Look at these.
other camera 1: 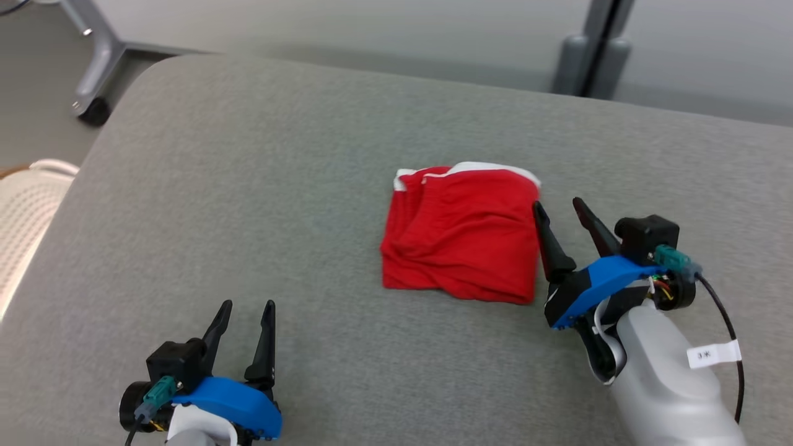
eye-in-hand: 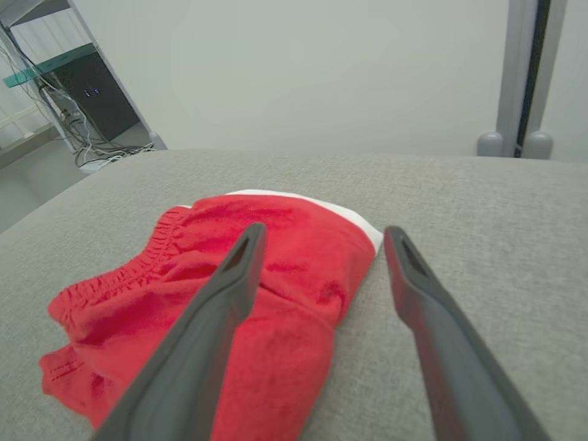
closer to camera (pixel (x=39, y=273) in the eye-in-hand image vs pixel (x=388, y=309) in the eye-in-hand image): Pixel (x=388, y=309) in the eye-in-hand image
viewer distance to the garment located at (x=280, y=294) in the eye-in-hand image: 0.137 meters
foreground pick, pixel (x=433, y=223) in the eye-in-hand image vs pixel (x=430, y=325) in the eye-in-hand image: Pixel (x=430, y=325) in the eye-in-hand image
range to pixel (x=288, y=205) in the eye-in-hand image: 0.173 meters
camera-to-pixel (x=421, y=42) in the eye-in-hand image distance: 0.429 meters
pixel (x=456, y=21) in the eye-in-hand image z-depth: 0.389 meters
